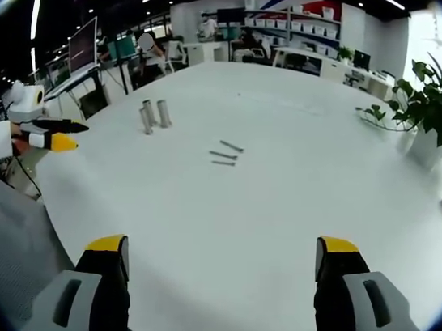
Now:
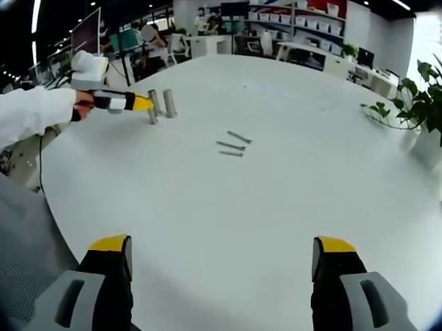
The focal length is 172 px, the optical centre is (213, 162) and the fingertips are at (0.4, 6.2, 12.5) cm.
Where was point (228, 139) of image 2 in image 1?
[221, 148]
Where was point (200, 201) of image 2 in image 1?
[193, 210]
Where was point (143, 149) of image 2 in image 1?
[138, 159]
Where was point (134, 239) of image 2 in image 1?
[131, 240]
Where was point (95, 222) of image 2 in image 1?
[94, 227]
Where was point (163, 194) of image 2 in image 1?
[157, 202]
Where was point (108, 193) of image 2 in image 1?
[105, 201]
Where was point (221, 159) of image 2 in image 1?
[215, 167]
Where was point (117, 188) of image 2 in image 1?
[114, 197]
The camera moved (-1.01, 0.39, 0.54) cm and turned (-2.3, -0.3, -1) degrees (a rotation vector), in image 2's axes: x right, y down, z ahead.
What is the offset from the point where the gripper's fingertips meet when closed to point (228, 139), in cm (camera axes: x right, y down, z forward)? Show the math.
Match in image 1: (221, 148)
Lens distortion: small
Corrected for the turn = (221, 148) rotated by (2.3, 0.3, 1) degrees = (222, 141)
Shift in x = 222 - 228 = -6 px, too small to triangulate
Depth by eye ~ 30.6 cm
Right of the camera = (x - centre x) * depth / focal length = (228 - 213) * 30.6 / 172 = 2.7 cm
Down from the camera = (y - centre y) * depth / focal length = (139 - 162) * 30.6 / 172 = -4.1 cm
From the fingertips = (right, down, depth) - fingertips = (2.7, -4.1, 30.6) - (0.4, 6.2, 12.5) = (2.3, -10.3, 18.1) cm
Between the fingers? no
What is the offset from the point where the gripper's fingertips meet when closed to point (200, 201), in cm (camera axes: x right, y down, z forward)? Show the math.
Match in image 1: (193, 210)
Lens distortion: small
Corrected for the turn = (193, 210) rotated by (2.3, 0.3, 1) degrees = (193, 202)
Shift in x = 193 - 200 = -7 px, too small to triangulate
Depth by eye ~ 21.8 cm
Right of the camera ~ -1.7 cm
Down from the camera ~ 5.1 cm
From the fingertips = (right, down, depth) - fingertips = (-1.7, 5.1, 21.8) - (0.4, 6.2, 12.5) = (-2.1, -1.1, 9.3) cm
Between the fingers? no
